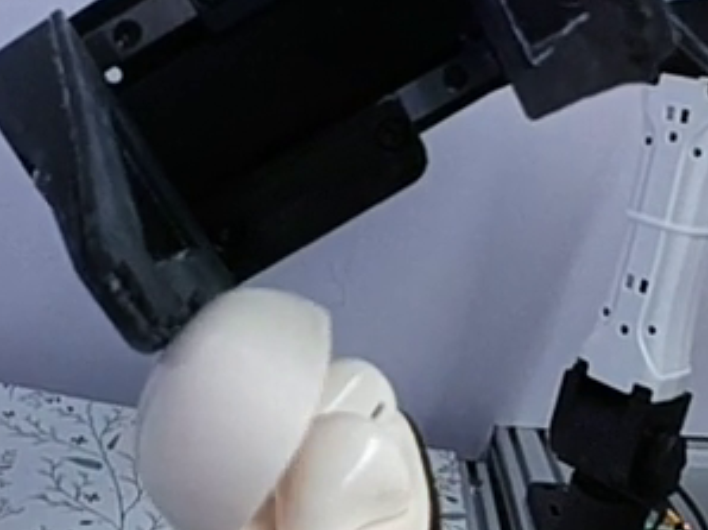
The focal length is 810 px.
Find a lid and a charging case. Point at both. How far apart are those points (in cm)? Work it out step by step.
Lid: at (234, 388), depth ≈ 7.2 cm
Charging case: at (281, 457), depth ≈ 7.1 cm
Offset across the image ≈ 0.8 cm
Depth offset = 7.2 − 7.1 = 0.1 cm
Straight-line distance = √(offset across the image² + depth offset²) = √(0.8² + 0.1²) = 0.8 cm
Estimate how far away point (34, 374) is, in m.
0.765
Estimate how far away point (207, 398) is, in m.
0.071
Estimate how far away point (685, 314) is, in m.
0.455
